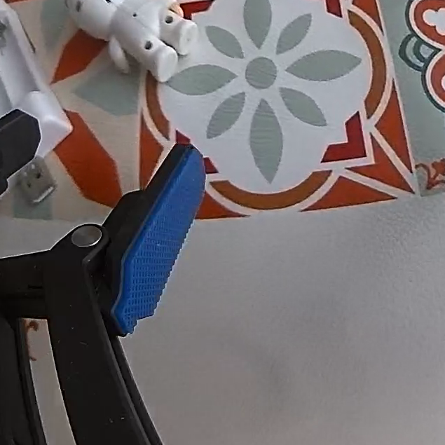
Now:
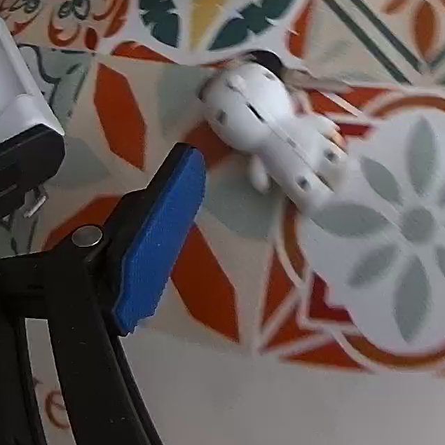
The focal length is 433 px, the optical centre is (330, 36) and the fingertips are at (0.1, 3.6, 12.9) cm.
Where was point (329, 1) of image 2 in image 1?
out of view
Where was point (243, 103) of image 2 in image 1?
out of view
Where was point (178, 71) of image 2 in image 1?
out of view
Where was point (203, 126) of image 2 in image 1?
[78, 33]
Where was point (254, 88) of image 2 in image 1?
out of view
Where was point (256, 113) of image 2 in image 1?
out of view
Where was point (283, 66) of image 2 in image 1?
out of view
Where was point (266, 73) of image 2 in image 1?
out of view
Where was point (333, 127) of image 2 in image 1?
[175, 3]
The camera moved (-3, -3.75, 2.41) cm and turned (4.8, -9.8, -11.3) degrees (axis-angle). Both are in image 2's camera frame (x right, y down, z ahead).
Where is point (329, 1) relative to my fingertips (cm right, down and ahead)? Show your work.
Same point in image 1: out of view, so can't triangulate
Depth by eye ≈ 18.1 cm
Right of the camera = (x − centre x) × depth ÷ focal length = (329 − 330) × 18.1 ÷ 433 = 0.0 cm
Down from the camera = (y − centre y) × depth ÷ focal length = (1 − 36) × 18.1 ÷ 433 = -1.5 cm
From the fingertips = (right, down, depth) − fingertips = (0.0, -1.5, 18.1) − (0.1, 3.6, 12.9) = (-0.1, -5.1, 5.2) cm
Between the fingers? no
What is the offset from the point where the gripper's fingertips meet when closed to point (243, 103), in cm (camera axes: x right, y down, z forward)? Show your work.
Same point in image 1: out of view, so can't triangulate
Depth by eye ≈ 12.4 cm
Right of the camera = (x − centre x) × depth ÷ focal length = (243 − 330) × 12.4 ÷ 433 = -2.5 cm
Down from the camera = (y − centre y) × depth ÷ focal length = (103 − 36) × 12.4 ÷ 433 = 1.9 cm
From the fingertips = (right, down, depth) − fingertips = (-2.5, 1.9, 12.4) − (0.1, 3.6, 12.9) = (-2.6, -1.7, -0.5) cm
Between the fingers? maybe
